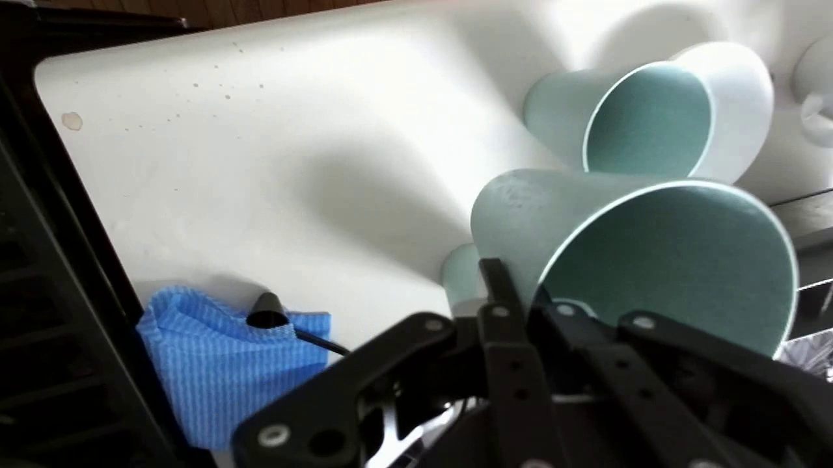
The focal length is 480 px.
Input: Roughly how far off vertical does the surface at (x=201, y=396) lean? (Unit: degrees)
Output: 84 degrees.
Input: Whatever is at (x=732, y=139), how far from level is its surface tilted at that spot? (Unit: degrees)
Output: 22 degrees.
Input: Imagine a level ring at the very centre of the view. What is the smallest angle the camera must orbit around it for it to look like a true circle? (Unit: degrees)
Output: 26 degrees.
